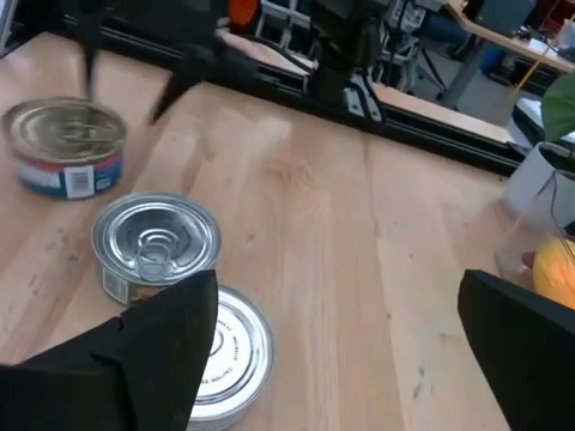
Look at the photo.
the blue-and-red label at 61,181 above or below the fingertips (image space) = above
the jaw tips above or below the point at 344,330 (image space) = above
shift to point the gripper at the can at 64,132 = 19.6 cm to the left and 1.1 cm up
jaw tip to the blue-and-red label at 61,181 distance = 27.2 cm
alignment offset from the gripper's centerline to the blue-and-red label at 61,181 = 19.3 cm to the left and 2.3 cm down
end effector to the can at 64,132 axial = 21.0 cm
